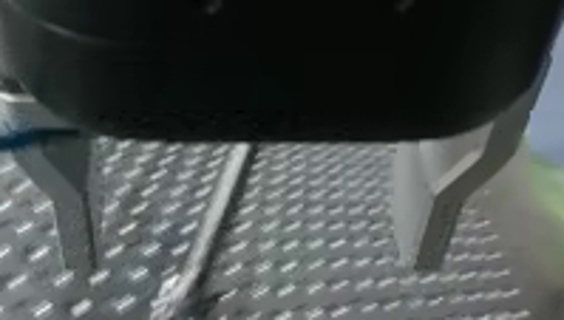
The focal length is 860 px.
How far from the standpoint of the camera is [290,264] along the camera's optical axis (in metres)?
0.320

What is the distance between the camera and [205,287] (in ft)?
0.877

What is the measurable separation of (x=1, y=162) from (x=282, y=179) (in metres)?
0.144

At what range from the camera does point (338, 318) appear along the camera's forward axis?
29.3cm

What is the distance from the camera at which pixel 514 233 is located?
46.4cm

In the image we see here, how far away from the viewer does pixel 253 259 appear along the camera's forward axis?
312 mm

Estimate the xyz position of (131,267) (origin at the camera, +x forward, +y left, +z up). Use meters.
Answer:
(0.269, 0.048, -0.034)

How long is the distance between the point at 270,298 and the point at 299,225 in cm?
7.6

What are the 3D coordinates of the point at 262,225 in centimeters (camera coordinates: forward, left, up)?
(34.4, 0.8, -2.6)

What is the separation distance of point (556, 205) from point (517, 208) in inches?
2.17

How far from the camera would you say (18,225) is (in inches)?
10.46

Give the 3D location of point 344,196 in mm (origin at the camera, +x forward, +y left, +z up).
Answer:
(414, -29, -18)

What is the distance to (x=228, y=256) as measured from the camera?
305 mm

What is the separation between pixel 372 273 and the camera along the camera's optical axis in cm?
34.1

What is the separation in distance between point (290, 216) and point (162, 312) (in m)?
0.121

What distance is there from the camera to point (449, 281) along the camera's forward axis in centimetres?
36.4
